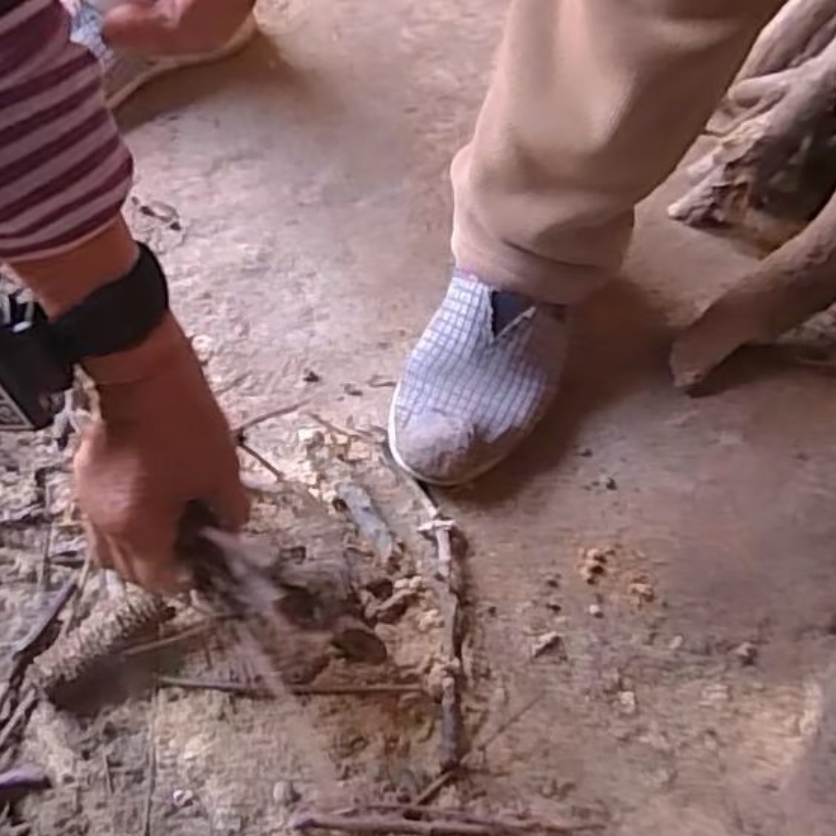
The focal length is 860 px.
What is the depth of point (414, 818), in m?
0.430
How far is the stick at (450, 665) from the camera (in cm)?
48.0
